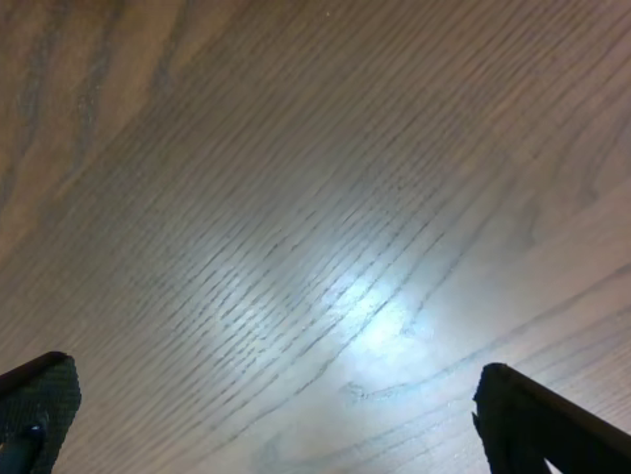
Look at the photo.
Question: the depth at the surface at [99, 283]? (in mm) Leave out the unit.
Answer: 201

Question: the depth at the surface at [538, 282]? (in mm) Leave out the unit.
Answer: 238

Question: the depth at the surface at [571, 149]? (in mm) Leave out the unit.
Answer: 210

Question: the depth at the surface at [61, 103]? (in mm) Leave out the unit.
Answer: 167

